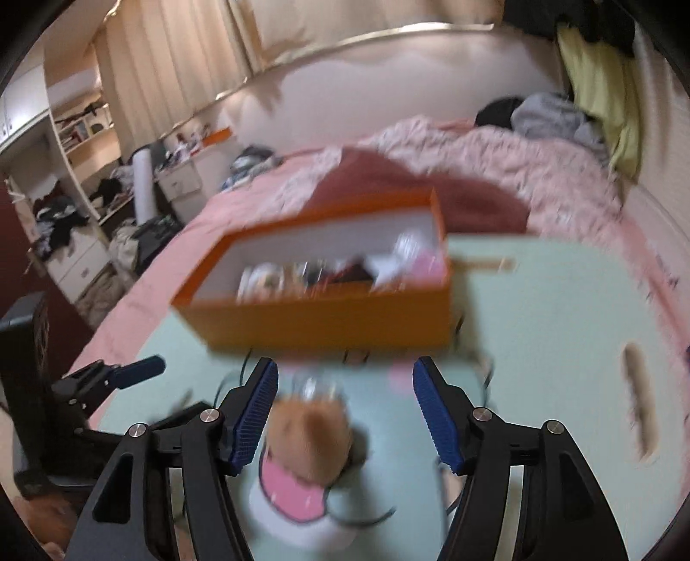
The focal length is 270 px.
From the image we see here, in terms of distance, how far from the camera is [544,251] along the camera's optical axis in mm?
220

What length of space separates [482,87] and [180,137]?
195.1 cm

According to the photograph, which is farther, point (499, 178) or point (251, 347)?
point (499, 178)

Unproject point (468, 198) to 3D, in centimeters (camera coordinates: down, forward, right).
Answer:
(-12.0, 29.6, 15.6)

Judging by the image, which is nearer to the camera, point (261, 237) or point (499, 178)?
point (261, 237)

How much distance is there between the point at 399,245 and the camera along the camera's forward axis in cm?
24.5

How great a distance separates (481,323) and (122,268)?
2.013m

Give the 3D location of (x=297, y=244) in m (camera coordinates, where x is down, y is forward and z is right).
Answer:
(-0.054, 0.288, -0.053)

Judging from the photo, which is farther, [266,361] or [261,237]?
[261,237]

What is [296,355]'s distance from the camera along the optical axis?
0.705 ft

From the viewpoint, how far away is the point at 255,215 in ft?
2.725

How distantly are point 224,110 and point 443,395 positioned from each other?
71.79 inches

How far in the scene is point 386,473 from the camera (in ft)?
0.426

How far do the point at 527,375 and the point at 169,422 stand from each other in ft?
0.770

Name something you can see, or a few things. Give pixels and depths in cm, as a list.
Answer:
- plush toy [307, 436]: 12.3 cm

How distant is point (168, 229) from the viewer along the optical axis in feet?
4.753

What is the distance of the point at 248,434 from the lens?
0.071 m

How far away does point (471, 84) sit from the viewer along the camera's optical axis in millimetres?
820
